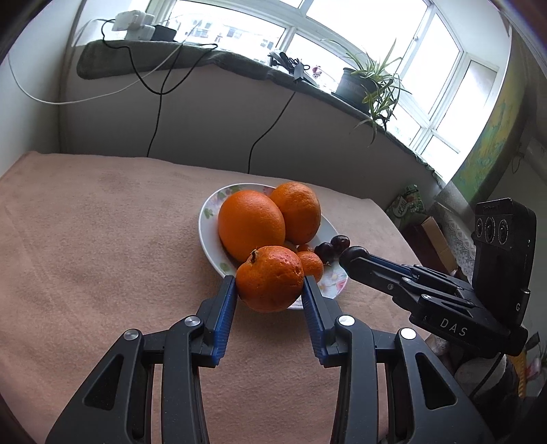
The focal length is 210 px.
[request] Which sits closer to the camera, the tangerine or the potted plant, in this frame?
[reply] The tangerine
[request] Check whether the tangerine measures more than 58 mm from side to side. (yes/no)
[reply] No
[request] Between the white flowered plate and the grey ledge, which is further from where the shot was taken?
[reply] The grey ledge
